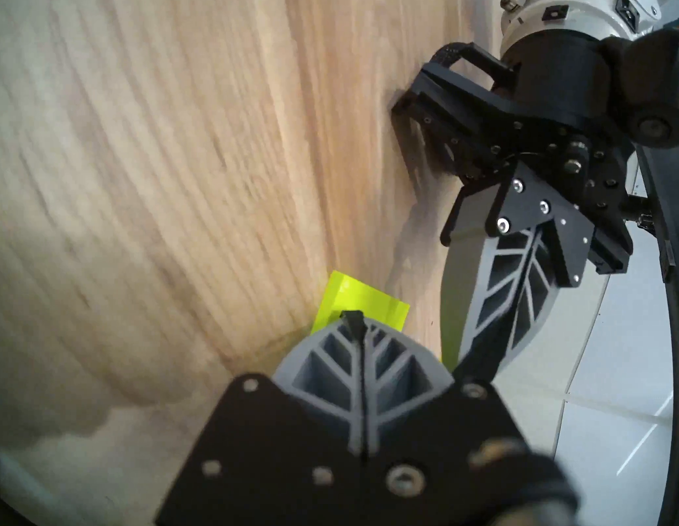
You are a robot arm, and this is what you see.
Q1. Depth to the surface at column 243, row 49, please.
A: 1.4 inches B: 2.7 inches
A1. B: 2.7 inches

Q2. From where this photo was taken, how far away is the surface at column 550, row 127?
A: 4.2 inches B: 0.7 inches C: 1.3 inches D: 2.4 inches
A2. A: 4.2 inches

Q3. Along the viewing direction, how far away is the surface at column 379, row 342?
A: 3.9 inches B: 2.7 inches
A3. A: 3.9 inches

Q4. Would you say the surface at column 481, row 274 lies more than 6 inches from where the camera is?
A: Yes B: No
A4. B: No

